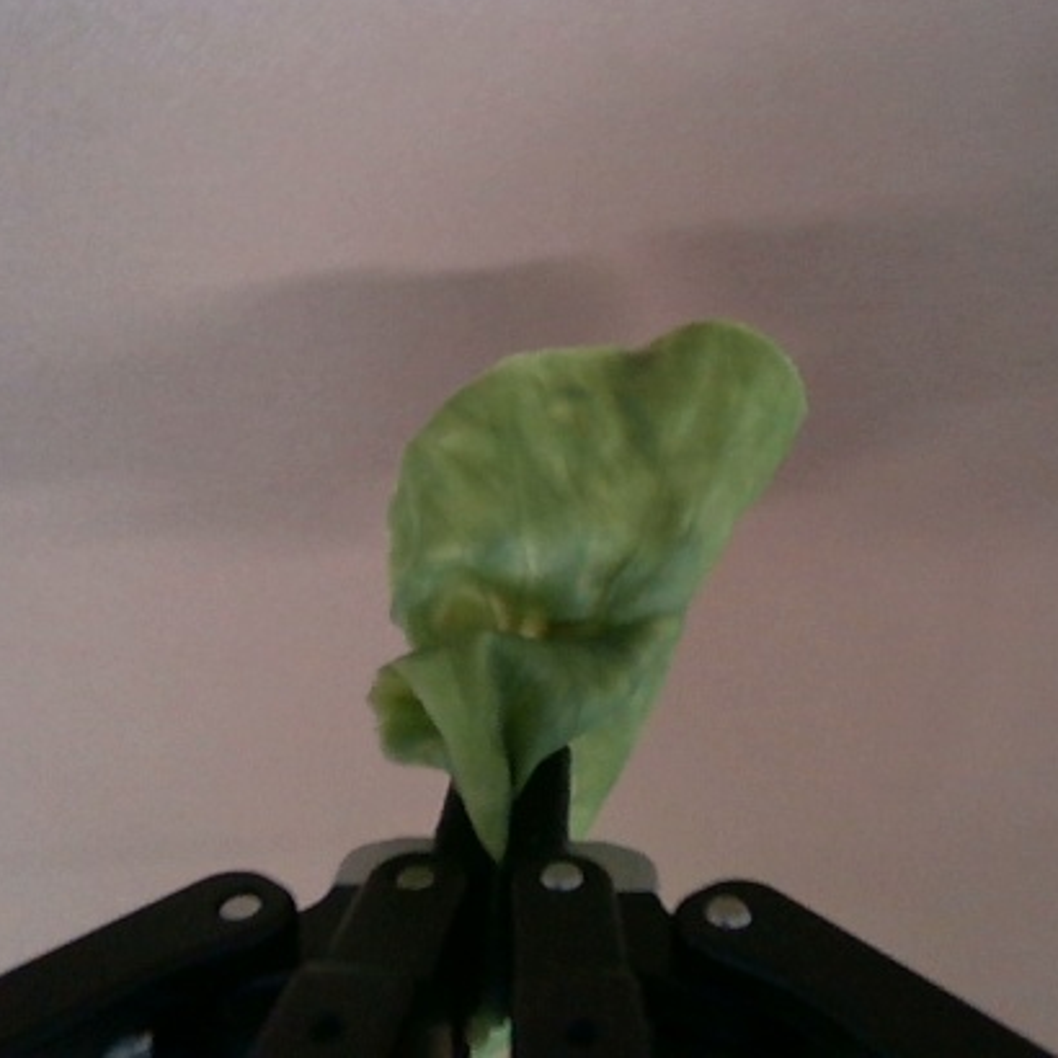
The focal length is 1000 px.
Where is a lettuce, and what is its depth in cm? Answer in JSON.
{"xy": [576, 543], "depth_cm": 15.6}
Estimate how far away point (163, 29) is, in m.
0.23
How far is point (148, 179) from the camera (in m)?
0.24
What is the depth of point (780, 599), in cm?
31.0
